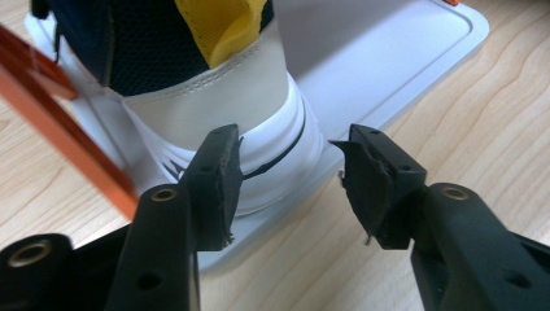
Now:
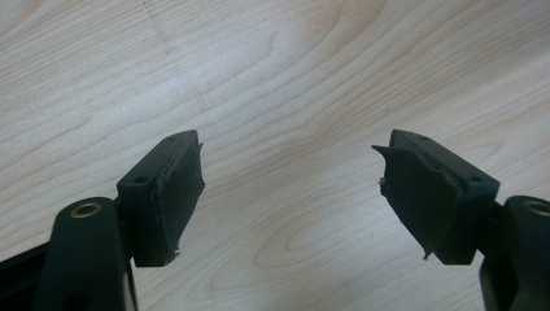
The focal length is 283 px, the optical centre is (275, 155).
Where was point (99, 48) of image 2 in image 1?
out of view
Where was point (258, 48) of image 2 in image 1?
out of view
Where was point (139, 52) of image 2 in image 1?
out of view
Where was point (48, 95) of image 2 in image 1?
out of view
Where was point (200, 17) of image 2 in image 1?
out of view
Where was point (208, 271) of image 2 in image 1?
out of view
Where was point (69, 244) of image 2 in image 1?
on the gripper
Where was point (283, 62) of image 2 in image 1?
out of view
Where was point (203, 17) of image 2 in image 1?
out of view
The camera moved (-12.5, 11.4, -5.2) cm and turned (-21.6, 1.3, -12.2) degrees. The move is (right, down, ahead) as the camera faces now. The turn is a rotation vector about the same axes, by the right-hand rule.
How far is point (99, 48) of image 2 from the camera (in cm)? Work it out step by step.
Match in image 1: out of view, so can't triangulate
Depth ≈ 18.7 cm
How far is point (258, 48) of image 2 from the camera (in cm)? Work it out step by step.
Match in image 1: out of view, so can't triangulate
Depth ≈ 18.8 cm
